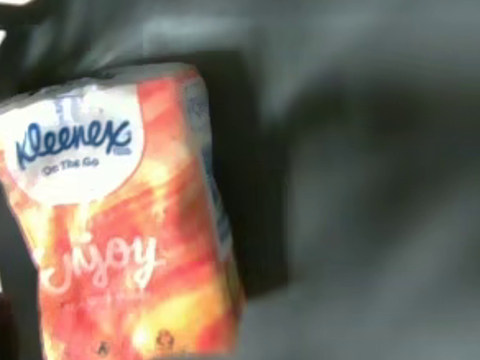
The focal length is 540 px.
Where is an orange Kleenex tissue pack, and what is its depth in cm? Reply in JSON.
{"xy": [96, 145], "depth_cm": 12.6}
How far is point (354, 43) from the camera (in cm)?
13.9
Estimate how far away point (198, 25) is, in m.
0.145
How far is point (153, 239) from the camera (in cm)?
13.1
